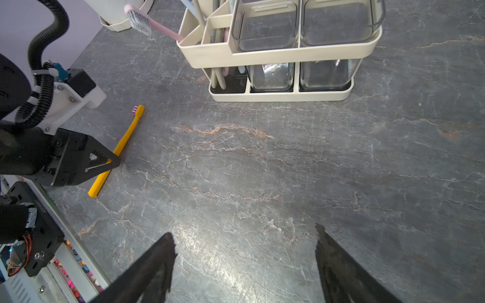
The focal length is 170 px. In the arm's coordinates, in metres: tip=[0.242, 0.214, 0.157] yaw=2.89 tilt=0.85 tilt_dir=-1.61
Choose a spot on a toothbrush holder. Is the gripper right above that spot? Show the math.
Toothbrush holder: pixel (278, 56)
Where the gripper would land: (269, 228)
Offset right in the image ≈ 0.028 m
Offset up in the image ≈ 0.177 m
Image right, in the arm's axes = (cos(yaw), sin(yaw)) = (cos(2.89), sin(2.89)) = (-0.969, 0.249)
Image up, in the arm's axes = (-sin(yaw), cos(yaw)) = (-0.249, -0.969)
Move = offset right × image right + offset up × image up = 0.028 × (-0.969, 0.249) + 0.177 × (-0.249, -0.969) = (-0.071, -0.165) m
Target = tip + move = (0.242, 0.214) + (-0.071, -0.165) = (0.171, 0.049) m
Distance to move = √((-0.071)² + (-0.165)²) = 0.180 m
Lined up (within 0.02 m)? 0.180 ≥ 0.02, so no
